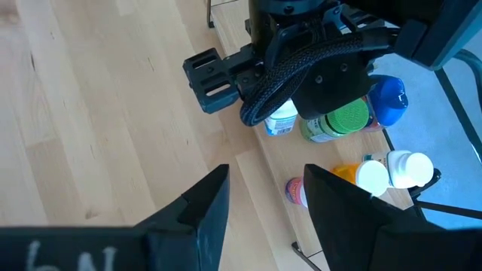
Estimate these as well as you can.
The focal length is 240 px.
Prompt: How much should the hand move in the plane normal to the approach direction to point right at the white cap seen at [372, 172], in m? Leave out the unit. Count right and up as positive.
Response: (0.151, -0.093)

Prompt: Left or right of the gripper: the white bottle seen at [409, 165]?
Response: right

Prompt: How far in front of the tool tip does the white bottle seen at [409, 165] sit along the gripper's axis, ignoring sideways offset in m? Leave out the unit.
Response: 0.168

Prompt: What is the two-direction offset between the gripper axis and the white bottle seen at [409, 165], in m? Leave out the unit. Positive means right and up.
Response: (0.197, -0.085)

